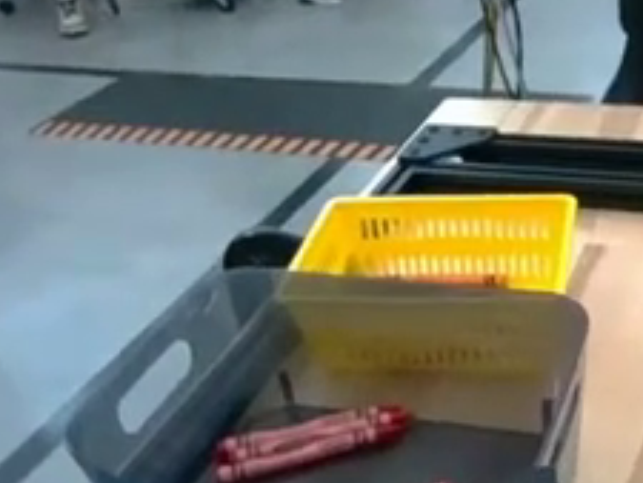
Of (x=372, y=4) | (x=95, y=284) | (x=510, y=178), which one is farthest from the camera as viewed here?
(x=372, y=4)

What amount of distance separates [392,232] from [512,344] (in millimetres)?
164

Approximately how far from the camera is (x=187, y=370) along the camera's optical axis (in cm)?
46.3

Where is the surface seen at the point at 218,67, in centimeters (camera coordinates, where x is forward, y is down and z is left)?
(374.3, -64.2, 35.5)

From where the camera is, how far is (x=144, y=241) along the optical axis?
8.616ft

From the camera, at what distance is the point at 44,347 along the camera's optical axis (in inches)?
88.89

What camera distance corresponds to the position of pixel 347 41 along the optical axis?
12.322 feet

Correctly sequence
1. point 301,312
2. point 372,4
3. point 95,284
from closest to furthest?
point 301,312 → point 95,284 → point 372,4

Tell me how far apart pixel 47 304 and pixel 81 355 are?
28.9cm

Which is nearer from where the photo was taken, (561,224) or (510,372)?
(510,372)

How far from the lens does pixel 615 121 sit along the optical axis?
0.740 metres

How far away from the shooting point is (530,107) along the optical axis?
2.617 feet

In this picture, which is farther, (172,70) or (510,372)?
(172,70)

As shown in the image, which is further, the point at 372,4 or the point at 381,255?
the point at 372,4

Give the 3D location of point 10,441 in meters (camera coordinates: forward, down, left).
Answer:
(1.965, 0.399, 0.595)

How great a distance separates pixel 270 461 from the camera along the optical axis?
0.458 m

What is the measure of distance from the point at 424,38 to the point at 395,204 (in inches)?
125.33

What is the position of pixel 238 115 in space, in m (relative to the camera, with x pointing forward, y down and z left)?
(3.282, -0.408, 0.251)

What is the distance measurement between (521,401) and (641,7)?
7.868ft

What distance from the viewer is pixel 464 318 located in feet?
1.464

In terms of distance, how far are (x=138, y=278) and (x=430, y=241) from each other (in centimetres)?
194.8

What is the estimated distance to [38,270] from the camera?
2588 millimetres

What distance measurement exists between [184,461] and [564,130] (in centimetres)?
43.3
